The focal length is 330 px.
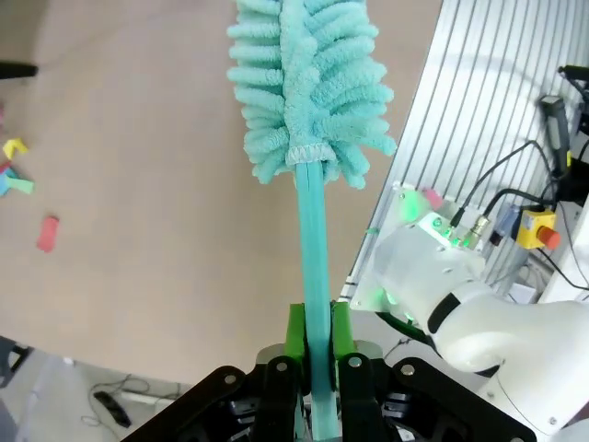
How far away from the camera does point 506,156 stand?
0.510 metres

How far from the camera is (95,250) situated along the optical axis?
1.092ft

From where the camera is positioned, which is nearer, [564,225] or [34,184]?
[34,184]

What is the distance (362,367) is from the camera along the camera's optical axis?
0.307 ft

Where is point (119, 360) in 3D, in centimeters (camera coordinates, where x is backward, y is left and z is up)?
(-40.3, 25.3, -19.0)

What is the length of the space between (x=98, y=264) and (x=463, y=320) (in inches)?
16.83

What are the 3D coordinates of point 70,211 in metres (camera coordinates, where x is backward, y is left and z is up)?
(-0.309, 0.250, 0.017)

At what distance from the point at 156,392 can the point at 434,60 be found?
1959 millimetres

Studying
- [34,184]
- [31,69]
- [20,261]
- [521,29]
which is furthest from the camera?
[521,29]

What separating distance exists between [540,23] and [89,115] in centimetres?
72.3

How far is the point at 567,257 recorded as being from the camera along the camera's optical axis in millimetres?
505

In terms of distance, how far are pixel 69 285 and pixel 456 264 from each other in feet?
1.691

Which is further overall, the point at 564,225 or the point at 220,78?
the point at 564,225

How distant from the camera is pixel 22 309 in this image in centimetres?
34.5

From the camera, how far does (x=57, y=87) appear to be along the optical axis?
25.5 centimetres

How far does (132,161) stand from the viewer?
30.3cm

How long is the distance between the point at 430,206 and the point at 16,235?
604mm

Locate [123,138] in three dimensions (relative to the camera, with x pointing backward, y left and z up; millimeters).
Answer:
(-292, 171, 87)

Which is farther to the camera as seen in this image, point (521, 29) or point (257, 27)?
point (521, 29)

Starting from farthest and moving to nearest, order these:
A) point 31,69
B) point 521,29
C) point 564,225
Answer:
point 564,225, point 521,29, point 31,69

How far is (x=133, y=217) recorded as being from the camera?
0.327 m

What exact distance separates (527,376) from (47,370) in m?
2.227

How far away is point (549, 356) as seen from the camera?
0.733 feet
